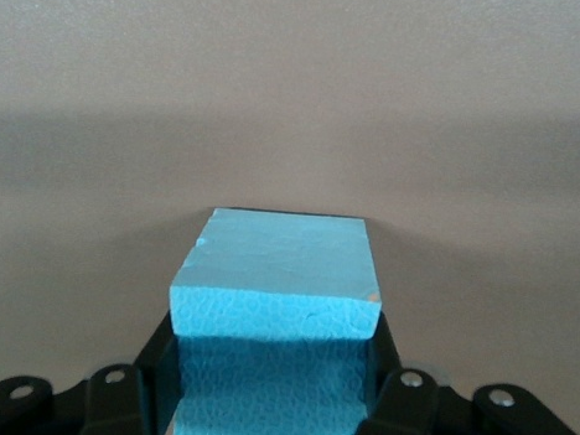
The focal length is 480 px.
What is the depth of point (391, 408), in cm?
10.1
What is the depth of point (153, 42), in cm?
17.7
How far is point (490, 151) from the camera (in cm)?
18.4
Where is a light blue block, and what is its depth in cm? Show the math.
Location: (275, 291)
Edge pixels: (176, 333), (372, 333)
Span in pixels = 372 − 176 = 196 px
Real span ≈ 5.5 cm
Depth = focal length × real span / span in pixels = 480 × 5.5 / 196 = 13.5 cm
